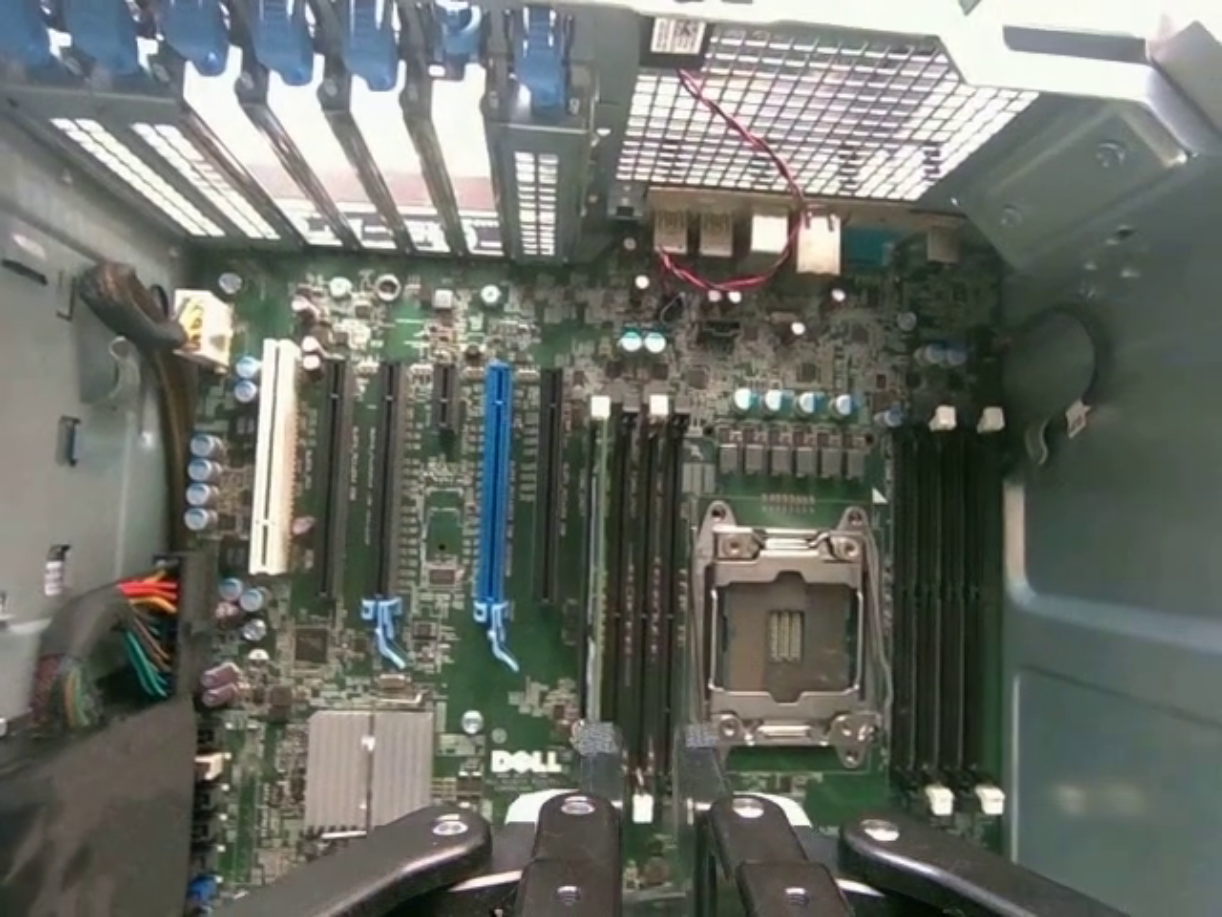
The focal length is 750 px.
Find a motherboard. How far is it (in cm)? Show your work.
Position in the image: (516, 507)
Edges: (217, 573), (937, 559)
Apparent size = sqrt((937 - 217)^2 + (573 - 559)^2) = 720 px
Physical size: about 28.3 cm
Depth = focal length * physical size / apparent size = 750 * 28.3 / 720 = 29.5 cm
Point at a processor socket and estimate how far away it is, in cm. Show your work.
Position in the image: (787, 600)
Edges: (787, 530), (787, 744)
Apparent size = 744 - 530 = 214 px
Physical size: about 8.4 cm
Depth = focal length * physical size / apparent size = 750 * 8.4 / 214 = 29.4 cm
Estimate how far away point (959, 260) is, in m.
0.319
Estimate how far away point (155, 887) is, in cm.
23.3
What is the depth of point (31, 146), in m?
0.205
